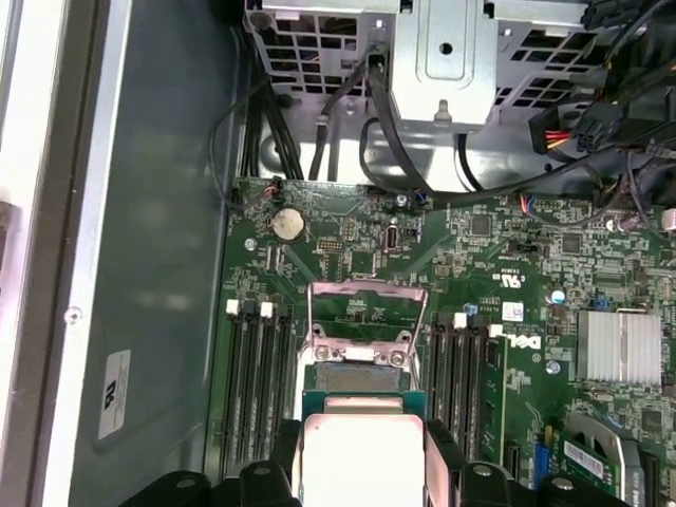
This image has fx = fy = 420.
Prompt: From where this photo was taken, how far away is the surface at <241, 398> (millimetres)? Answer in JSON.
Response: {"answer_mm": 256}

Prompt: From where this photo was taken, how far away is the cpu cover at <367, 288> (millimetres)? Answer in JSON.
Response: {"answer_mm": 257}

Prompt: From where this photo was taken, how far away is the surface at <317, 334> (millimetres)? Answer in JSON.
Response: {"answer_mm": 262}

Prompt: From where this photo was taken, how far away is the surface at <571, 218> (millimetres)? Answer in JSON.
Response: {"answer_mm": 266}

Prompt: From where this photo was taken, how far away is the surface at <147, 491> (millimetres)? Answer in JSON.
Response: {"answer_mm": 93}

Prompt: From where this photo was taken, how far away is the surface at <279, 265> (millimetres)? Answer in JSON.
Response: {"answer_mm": 267}

